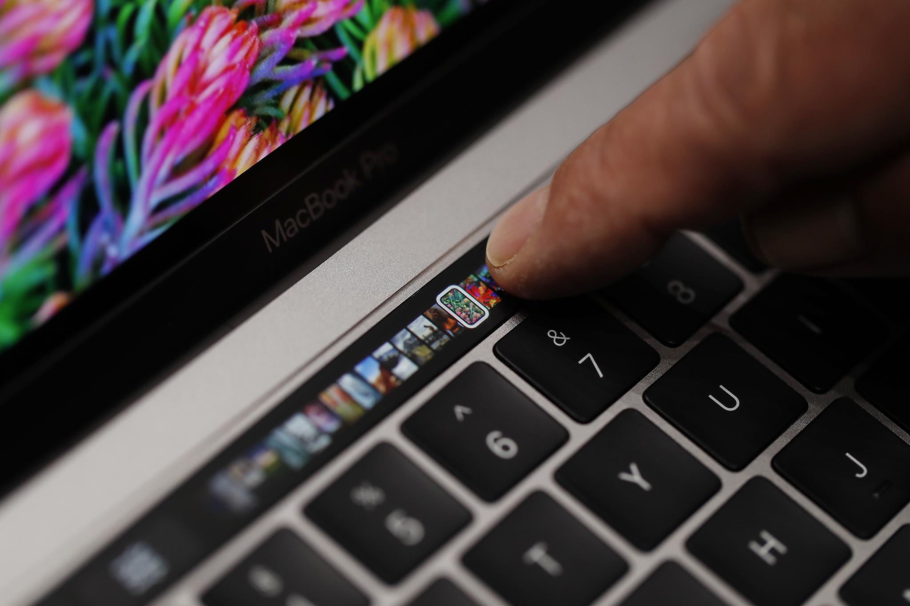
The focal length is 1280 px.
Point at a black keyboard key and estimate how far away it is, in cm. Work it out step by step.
Location: (638, 480)
Edge pixels: (574, 456), (702, 503)
Apparent size = √((702 − 574)² + (503 − 456)²) = 136 px
Actual size ≈ 1.8 cm
Depth = focal length × actual size / apparent size = 1280 × 1.8 / 136 = 16.9 cm
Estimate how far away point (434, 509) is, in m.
0.16
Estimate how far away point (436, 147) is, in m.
0.20
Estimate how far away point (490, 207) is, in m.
0.19
